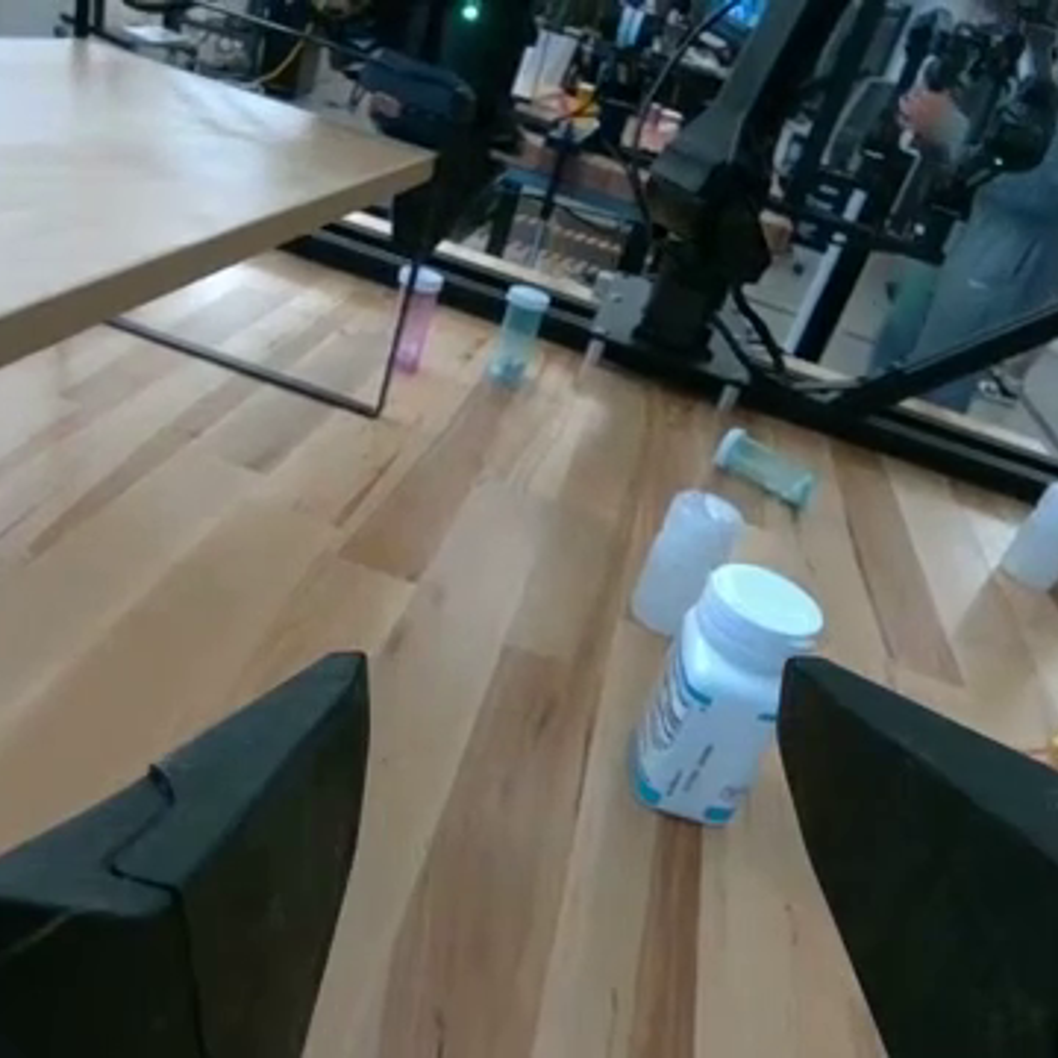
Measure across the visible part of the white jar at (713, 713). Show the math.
Physical span: about 9.0 cm
Opposite edges: (671, 812), (773, 574)
Apparent span = sqrt((773 - 671)^2 + (812 - 574)^2) = 259 px
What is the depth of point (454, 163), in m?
0.478
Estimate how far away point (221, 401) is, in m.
0.506
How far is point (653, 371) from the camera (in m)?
0.732
